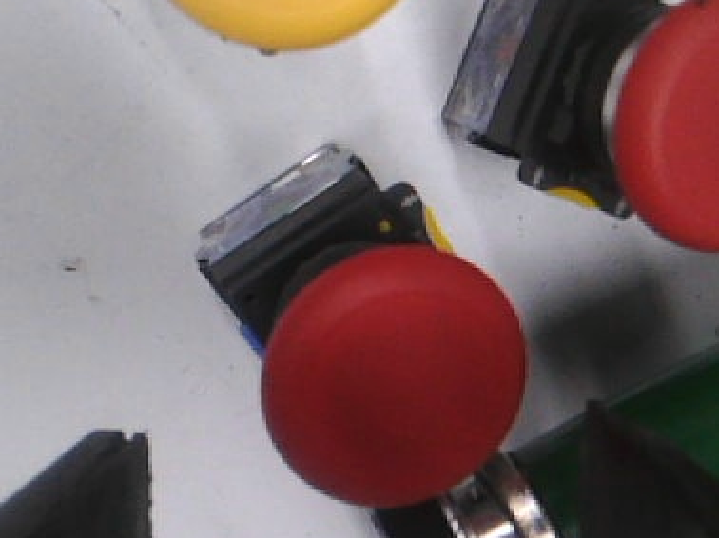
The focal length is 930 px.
> Depth check: is the point at (x=96, y=162) in front of the point at (x=641, y=346) from the camera's point of view?
yep
> Find out if the point at (x=122, y=31) is farther than 40cm from the camera
nope
> Measure how far the point at (x=271, y=310) and the point at (x=122, y=31) are from each other. Round it.
I get 6cm.
> The point at (x=271, y=310) or the point at (x=94, y=533): which one is farther away from the camera?
That would be the point at (x=271, y=310).
> Estimate the distance from the camera to the point at (x=529, y=240). Round it.
Roughly 21cm from the viewpoint.
> Please tell me the depth of the point at (x=554, y=128) as seen from the camera. Round it.
16cm.
